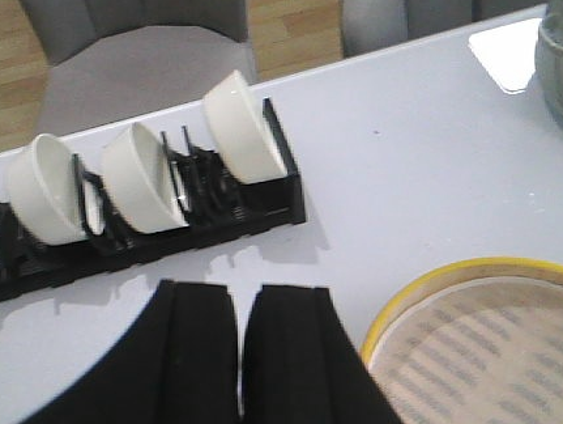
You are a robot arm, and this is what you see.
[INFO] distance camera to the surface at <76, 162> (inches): 26
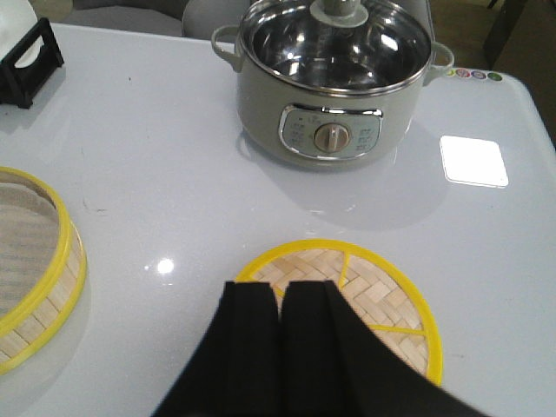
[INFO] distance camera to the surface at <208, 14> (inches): 32
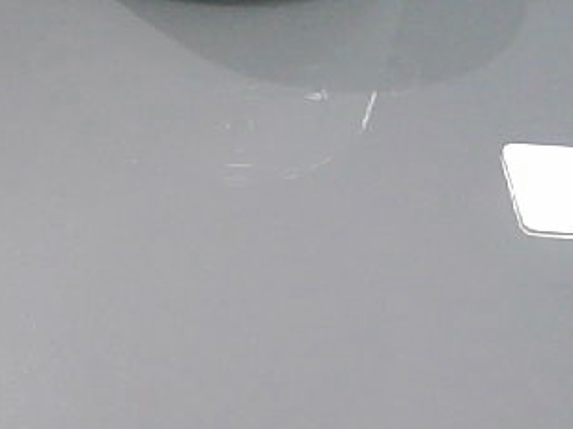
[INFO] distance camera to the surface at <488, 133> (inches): 20
